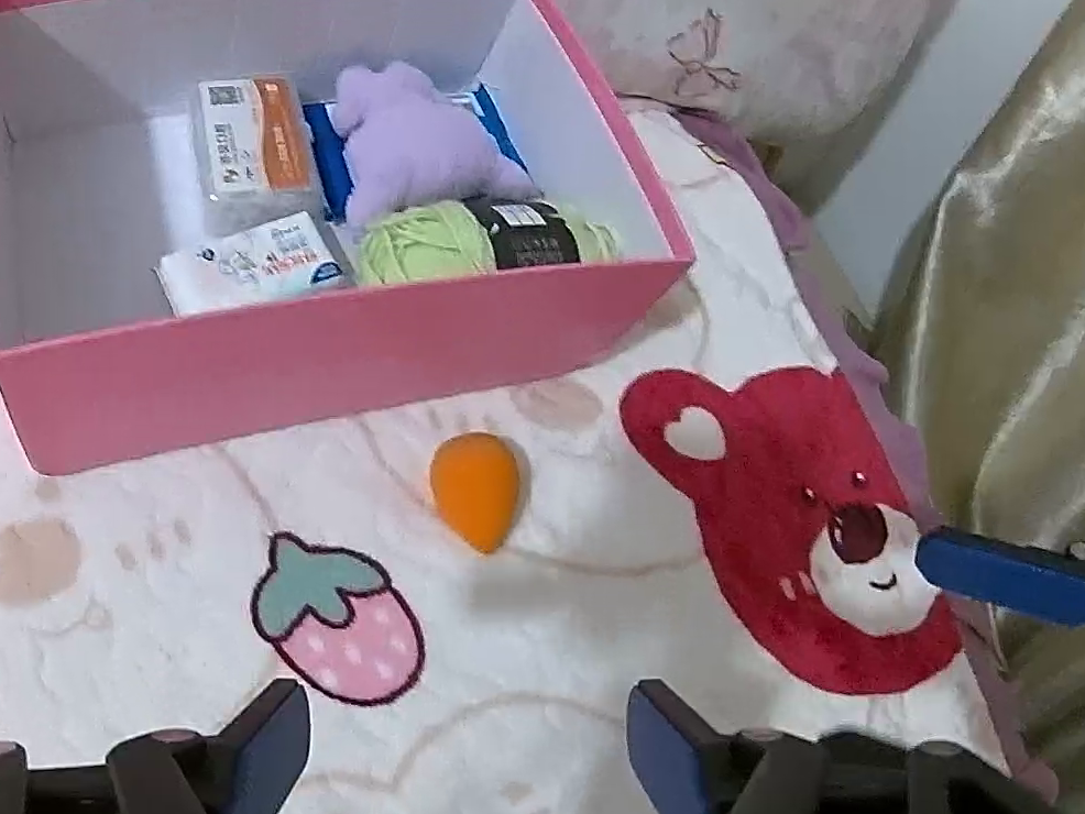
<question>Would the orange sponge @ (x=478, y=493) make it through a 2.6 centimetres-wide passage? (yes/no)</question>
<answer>No.</answer>
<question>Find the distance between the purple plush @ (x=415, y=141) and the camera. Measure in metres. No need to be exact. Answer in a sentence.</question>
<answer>The camera is separated from the purple plush @ (x=415, y=141) by 0.38 metres.</answer>
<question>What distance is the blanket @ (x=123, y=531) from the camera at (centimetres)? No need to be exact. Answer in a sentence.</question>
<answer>The distance between the lens and the blanket @ (x=123, y=531) is 33 centimetres.</answer>
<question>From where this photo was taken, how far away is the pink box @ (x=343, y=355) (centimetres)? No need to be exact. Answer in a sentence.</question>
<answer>The z-distance from the camera to the pink box @ (x=343, y=355) is 32 centimetres.</answer>
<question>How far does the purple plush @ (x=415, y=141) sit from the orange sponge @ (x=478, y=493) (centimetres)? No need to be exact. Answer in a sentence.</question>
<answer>The orange sponge @ (x=478, y=493) and the purple plush @ (x=415, y=141) are 18 centimetres apart.</answer>
